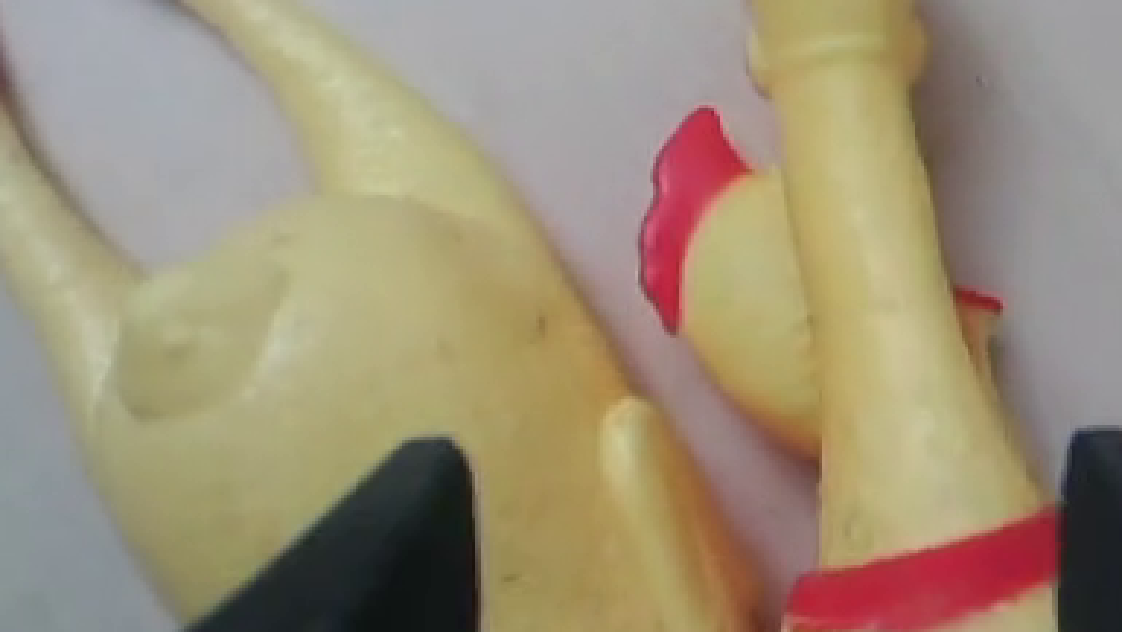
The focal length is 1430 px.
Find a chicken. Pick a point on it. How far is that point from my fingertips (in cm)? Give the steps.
Where the fingertips would meet: pixel (764, 536), depth ≈ 12.0 cm
Chicken: pixel (397, 304), depth ≈ 22.6 cm
Ahead = object depth - fingertip depth = 22.6 - 12.0 = 10.6 cm
Right of the fingertips ≈ -5.8 cm
Down from the fingertips ≈ -0.8 cm
Straight-line distance = sqrt(ahead^2 + right^2 + down^2) = sqrt(10.6^2 + (-5.8)^2 + (-0.8)^2) = 12.1 cm
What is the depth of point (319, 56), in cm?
28.8
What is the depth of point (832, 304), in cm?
24.5
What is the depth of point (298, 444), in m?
0.21
